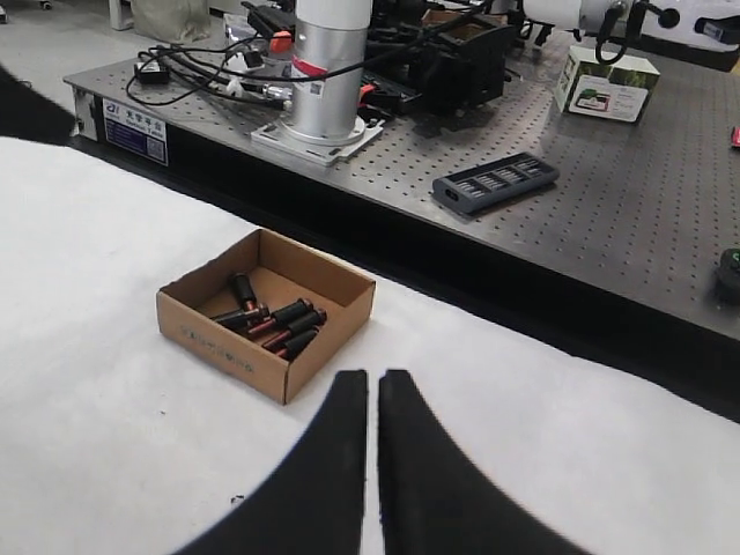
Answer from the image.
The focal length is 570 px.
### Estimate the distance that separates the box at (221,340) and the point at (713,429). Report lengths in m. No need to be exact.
0.47 meters.

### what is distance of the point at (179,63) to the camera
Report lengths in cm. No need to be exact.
90 centimeters.

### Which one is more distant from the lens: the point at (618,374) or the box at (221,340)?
The point at (618,374).

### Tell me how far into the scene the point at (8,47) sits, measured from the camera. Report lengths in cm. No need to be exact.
258 centimeters.

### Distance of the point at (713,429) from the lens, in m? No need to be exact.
0.55 meters.

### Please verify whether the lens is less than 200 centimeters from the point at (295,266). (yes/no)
Yes.

